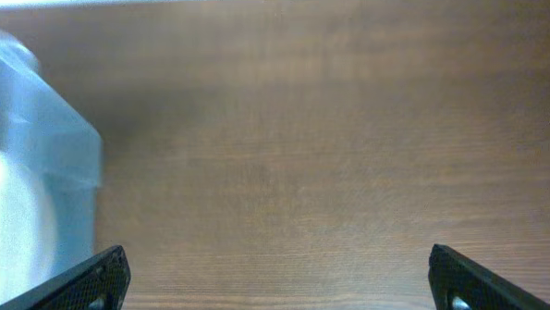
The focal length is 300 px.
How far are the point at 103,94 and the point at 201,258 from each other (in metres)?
0.23

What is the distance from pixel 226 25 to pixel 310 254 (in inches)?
12.06

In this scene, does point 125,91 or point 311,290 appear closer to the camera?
point 311,290

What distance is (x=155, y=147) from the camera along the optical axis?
345 mm

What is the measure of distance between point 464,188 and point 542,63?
20.6 cm

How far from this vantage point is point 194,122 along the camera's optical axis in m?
0.35

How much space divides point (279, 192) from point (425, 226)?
0.521 feet

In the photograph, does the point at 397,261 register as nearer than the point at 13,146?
Yes

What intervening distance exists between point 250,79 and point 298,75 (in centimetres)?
6.0

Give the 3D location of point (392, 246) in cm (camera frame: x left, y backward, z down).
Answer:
(-12.2, -31.2, 9.5)

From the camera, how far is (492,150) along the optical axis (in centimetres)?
34.4

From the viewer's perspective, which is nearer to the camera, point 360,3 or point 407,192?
point 407,192

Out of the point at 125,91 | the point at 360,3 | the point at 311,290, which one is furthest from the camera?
the point at 360,3

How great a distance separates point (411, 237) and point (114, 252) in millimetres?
302

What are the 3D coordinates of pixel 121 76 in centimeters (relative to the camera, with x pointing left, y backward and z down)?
(19.4, -37.4, -9.9)

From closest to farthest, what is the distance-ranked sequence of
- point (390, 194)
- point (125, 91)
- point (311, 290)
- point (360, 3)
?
point (311, 290) → point (390, 194) → point (125, 91) → point (360, 3)

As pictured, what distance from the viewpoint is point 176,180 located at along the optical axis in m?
0.33

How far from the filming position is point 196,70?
376 mm

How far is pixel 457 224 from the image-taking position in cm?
31.9

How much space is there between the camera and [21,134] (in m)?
0.34

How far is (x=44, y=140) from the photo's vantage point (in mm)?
344

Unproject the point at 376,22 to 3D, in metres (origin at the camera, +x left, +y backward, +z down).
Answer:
(-0.136, -0.398, -0.176)

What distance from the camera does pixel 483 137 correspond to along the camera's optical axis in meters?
0.35
